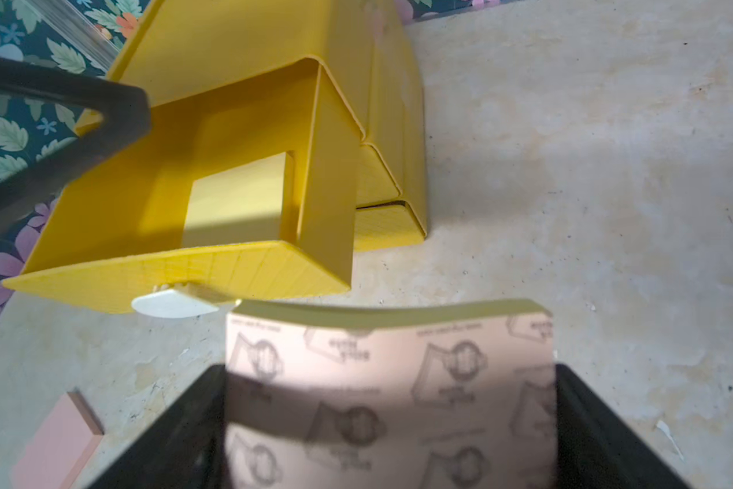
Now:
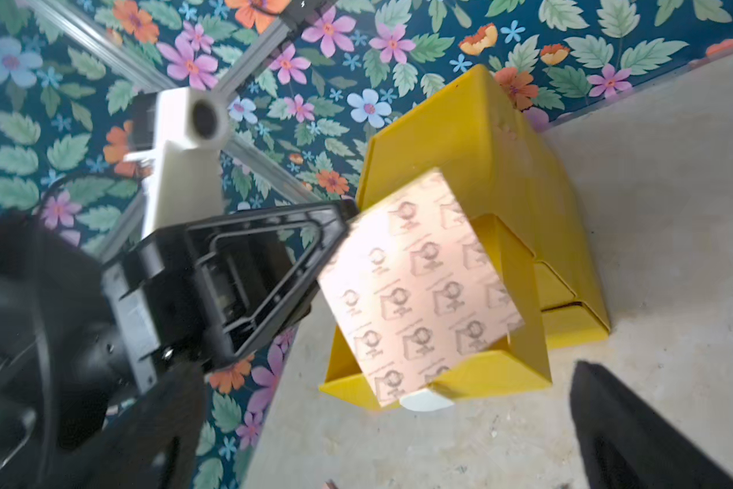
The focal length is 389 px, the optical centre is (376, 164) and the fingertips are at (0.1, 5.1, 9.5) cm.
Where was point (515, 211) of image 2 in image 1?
[350, 74]
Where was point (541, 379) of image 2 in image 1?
[336, 282]
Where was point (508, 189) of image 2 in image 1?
[347, 44]
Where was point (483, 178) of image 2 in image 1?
[316, 15]
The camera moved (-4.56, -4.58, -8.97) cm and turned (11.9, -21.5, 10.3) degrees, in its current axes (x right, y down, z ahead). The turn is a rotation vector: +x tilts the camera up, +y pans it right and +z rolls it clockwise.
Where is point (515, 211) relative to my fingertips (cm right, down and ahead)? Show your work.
Match in image 1: (350, 74)
Lens distortion: small, but non-square pixels can throw off triangulation
Estimated depth ≈ 33.0 cm
Right of the camera ≈ 11.8 cm
Down from the camera ≈ 3.7 cm
From the fingertips = (right, down, depth) − fingertips = (11.8, 3.7, 33.0) − (0.1, 5.1, 9.5) = (11.7, -1.4, 23.5) cm
Would closing now pinch that exact spot? no
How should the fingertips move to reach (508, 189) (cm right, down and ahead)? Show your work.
Match in image 1: (347, 44)
Lens distortion: small, but non-square pixels can throw off triangulation
Estimated depth ≈ 33.5 cm
Right of the camera ≈ 11.4 cm
Down from the camera ≈ 2.0 cm
From the fingertips = (right, down, depth) − fingertips = (11.4, 2.0, 33.5) − (0.1, 5.1, 9.5) = (11.3, -3.1, 24.0) cm
Would closing now pinch that exact spot? no
